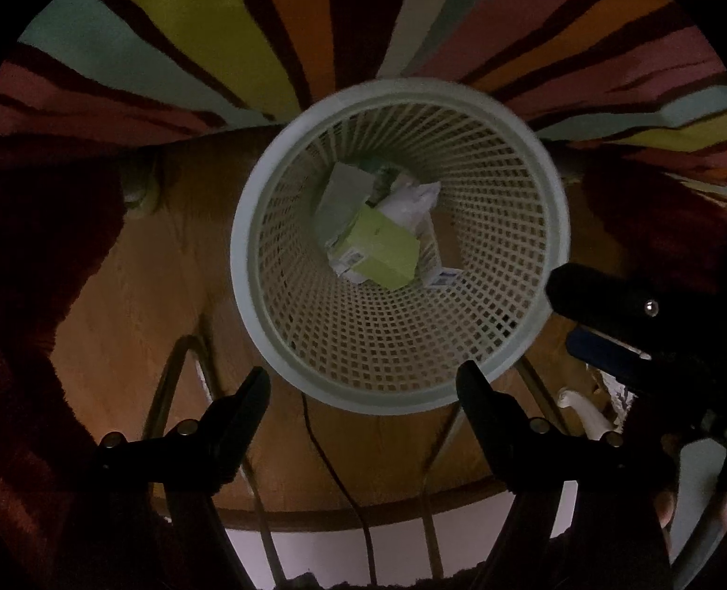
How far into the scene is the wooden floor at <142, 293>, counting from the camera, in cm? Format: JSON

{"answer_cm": 37}

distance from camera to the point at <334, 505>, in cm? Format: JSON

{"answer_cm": 69}

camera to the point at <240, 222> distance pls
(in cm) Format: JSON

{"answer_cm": 15}

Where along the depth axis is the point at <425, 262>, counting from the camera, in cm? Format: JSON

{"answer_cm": 31}

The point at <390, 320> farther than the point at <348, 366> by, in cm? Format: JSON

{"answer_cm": 8}

